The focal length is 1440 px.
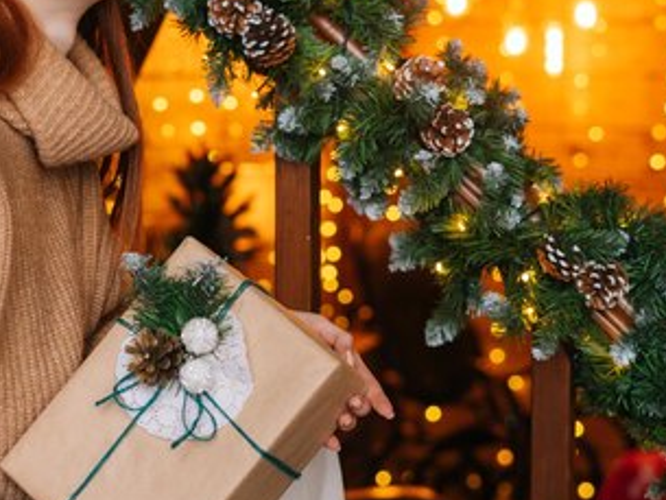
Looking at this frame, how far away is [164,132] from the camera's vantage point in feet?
17.5

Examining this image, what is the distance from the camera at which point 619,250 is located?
62.9 inches

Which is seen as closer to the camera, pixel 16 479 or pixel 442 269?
pixel 16 479

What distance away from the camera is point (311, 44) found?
1679 mm

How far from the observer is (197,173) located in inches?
170

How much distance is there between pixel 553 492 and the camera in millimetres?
1708

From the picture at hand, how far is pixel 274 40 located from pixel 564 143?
334 cm

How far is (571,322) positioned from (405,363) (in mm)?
2829

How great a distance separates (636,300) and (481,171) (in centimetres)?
22

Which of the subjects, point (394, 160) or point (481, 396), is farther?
point (481, 396)

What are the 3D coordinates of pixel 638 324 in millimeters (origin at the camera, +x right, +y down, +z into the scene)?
(340, 82, 1610)

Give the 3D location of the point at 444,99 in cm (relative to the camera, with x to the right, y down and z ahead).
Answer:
(13, -17, 162)

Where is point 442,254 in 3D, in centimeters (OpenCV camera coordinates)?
(13, 0, 169)

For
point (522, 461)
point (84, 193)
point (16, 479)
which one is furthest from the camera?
point (522, 461)

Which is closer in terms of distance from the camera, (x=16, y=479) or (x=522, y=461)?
(x=16, y=479)

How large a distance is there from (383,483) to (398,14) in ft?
9.88

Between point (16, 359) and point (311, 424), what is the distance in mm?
290

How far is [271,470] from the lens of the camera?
1271 millimetres

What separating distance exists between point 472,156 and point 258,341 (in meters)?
0.46

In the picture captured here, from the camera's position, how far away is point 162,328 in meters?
1.27

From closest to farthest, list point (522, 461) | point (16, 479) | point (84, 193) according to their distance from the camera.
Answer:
point (16, 479)
point (84, 193)
point (522, 461)

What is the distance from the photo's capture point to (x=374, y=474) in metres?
4.59

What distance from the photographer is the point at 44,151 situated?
1.40 meters
